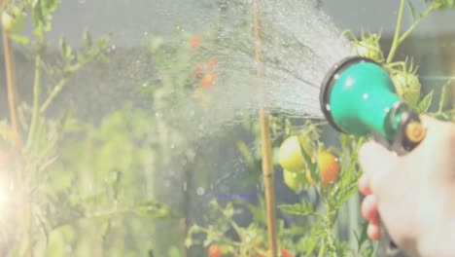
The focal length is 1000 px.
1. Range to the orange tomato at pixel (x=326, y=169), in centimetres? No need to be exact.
128 cm
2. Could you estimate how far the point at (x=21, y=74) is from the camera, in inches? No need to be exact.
57 in
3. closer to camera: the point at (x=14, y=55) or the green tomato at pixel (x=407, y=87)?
the green tomato at pixel (x=407, y=87)
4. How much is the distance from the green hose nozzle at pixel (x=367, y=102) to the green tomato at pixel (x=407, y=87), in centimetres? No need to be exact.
30 cm
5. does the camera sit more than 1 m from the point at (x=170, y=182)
yes
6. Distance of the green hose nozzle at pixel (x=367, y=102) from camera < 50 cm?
no
